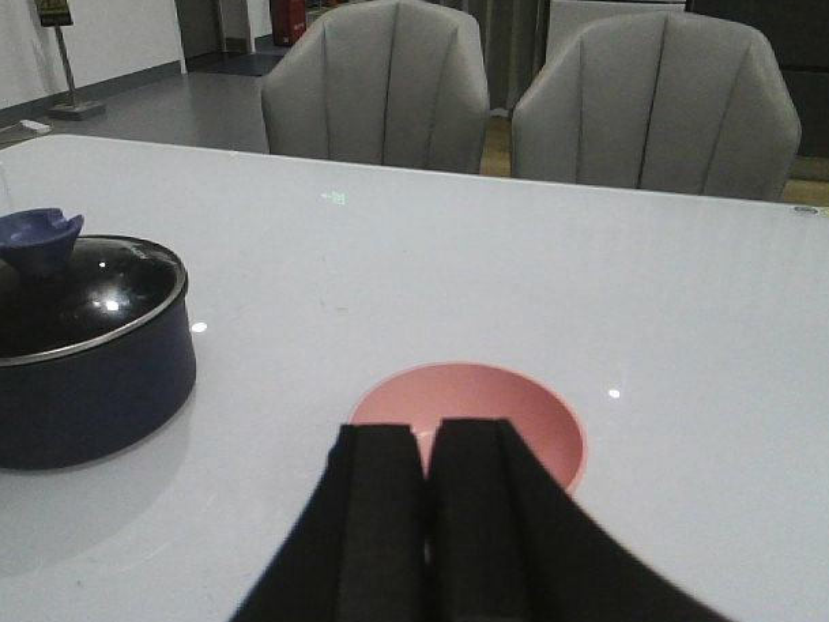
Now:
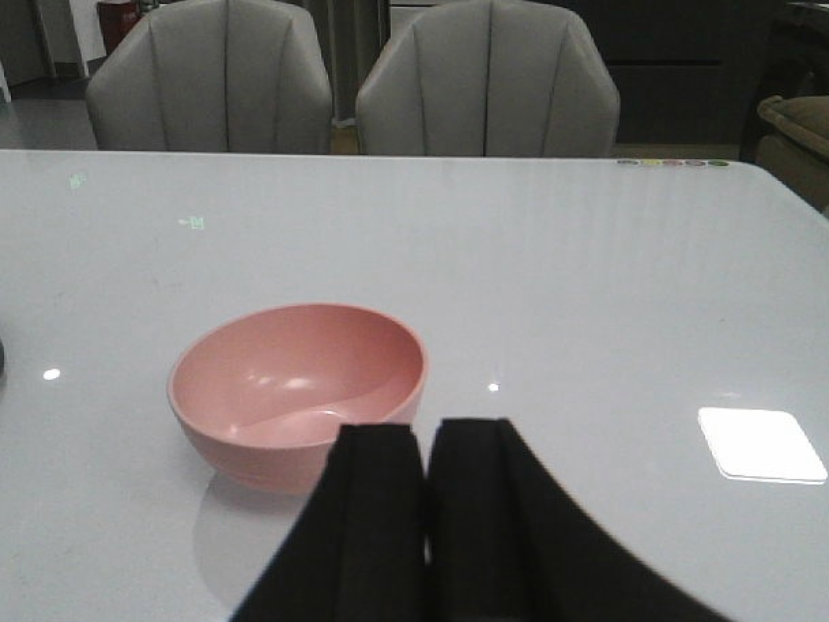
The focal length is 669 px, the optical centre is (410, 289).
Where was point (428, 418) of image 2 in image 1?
[574, 492]
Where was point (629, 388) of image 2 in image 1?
[790, 490]
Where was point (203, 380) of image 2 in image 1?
hidden
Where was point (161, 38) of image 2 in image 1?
[333, 41]
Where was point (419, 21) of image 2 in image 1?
[587, 33]
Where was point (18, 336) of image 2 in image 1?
[205, 347]
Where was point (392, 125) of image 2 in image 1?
[547, 140]
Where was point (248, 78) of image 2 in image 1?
[409, 82]
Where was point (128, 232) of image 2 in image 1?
[297, 246]
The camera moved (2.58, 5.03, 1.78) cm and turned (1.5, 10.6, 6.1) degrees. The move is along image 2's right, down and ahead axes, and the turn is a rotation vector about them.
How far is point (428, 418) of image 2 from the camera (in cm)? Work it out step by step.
Match in image 1: (574, 492)
Lens distortion: small
Corrected for the turn = (574, 492) rotated by (-1.5, -10.6, -6.1) degrees = (469, 493)
Shift in y = 493 - 418 = 75 px
Pixels from centre = 493 - 289 = 204 px
Depth = (focal length × move down - pixels from centre × move ahead) / shift = (669 × 5.03 - 204 × 1.78) / 75 = (3365.07 - 363.12) / 75 = 3001.95 / 75 = 40.0 cm
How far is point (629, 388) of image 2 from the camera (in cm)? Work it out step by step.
Match in image 1: (790, 490)
Lens distortion: small
Corrected for the turn = (790, 490) rotated by (-1.5, -10.6, -6.1) degrees = (660, 459)
Shift in y = 459 - 388 = 71 px
Pixels from centre = 459 - 289 = 170 px
Depth = (focal length × move down - pixels from centre × move ahead) / shift = (669 × 5.03 - 170 × 1.78) / 71 = (3365.07 - 302.6) / 71 = 3062.47 / 71 = 43.1 cm
